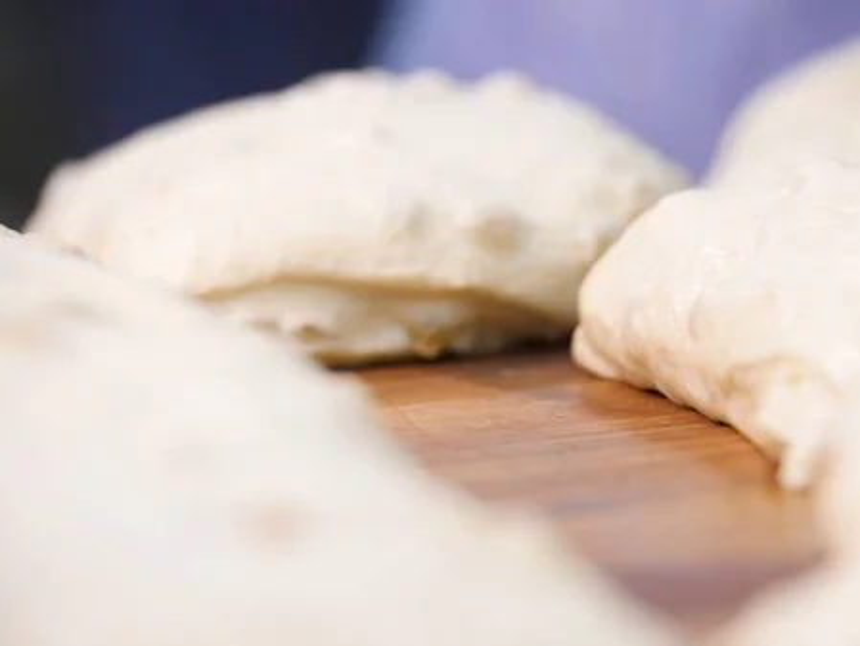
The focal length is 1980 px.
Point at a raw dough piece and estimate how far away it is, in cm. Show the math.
Location: (370, 209)
Opposite edges: (37, 215), (680, 181)
Size in pixels = √((680 − 37)² + (215 − 181)²) = 644 px
True size ≈ 11.0 cm
Distance = focal length × true size / size in pixels = 1980 × 11.0 / 644 = 33.8 cm
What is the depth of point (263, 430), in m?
0.211
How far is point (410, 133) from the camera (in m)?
0.352
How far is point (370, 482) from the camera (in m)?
0.208
